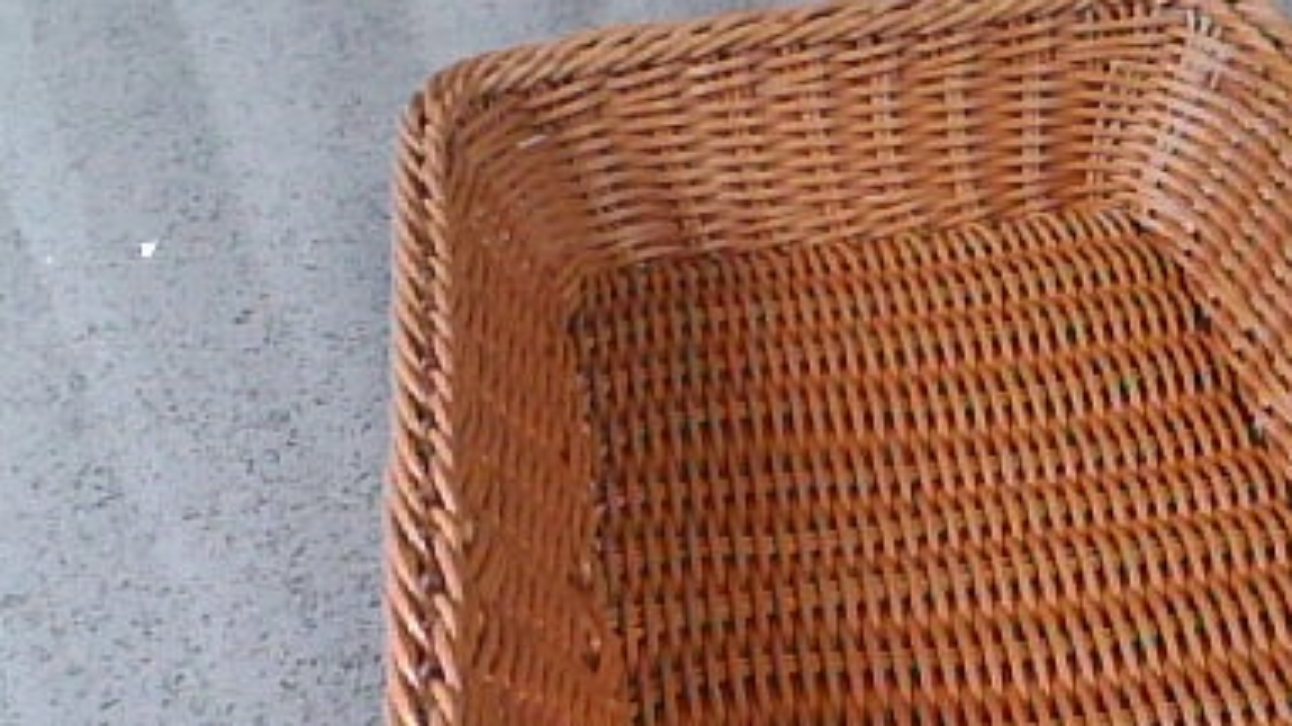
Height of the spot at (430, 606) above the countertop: 6.5 cm
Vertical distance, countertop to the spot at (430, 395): 6.4 cm
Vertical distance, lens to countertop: 29.2 cm
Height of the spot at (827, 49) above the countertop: 6.0 cm
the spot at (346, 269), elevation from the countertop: 0.0 cm
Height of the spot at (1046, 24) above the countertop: 5.9 cm
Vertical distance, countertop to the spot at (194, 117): 0.0 cm
